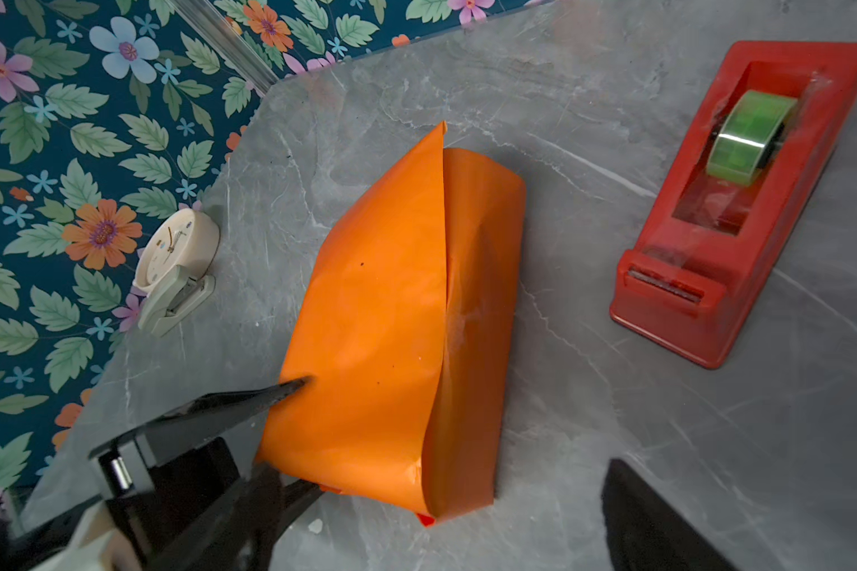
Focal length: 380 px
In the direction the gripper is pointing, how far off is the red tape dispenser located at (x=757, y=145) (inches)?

Close to 4.5 in.

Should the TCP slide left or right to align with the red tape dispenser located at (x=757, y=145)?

right

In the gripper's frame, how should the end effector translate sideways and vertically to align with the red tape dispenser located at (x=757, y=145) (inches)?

Go 5.8 in to the right and 2.3 in up.

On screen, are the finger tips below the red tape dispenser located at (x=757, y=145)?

Yes.

